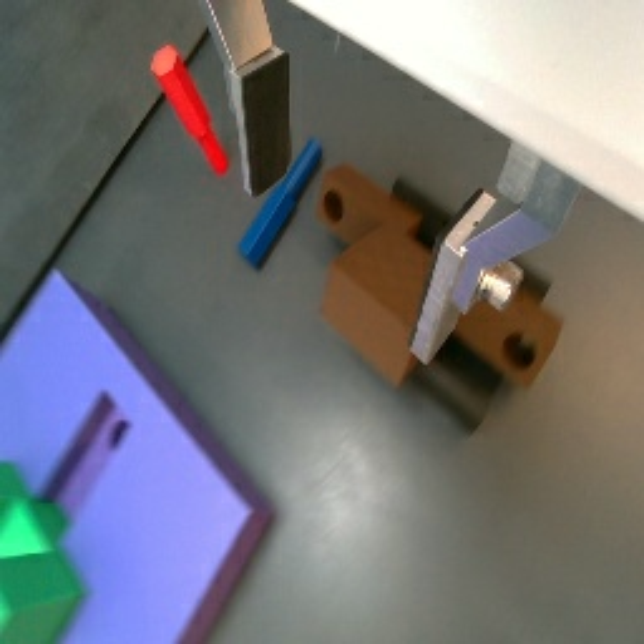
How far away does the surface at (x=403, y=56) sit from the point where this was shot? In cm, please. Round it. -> 8cm
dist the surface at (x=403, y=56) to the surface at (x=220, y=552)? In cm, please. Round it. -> 23cm
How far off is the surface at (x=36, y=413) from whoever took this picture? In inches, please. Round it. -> 12in
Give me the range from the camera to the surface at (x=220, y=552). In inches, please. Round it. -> 9in
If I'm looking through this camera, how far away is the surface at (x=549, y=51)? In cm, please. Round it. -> 6cm
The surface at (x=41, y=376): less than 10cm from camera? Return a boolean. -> false
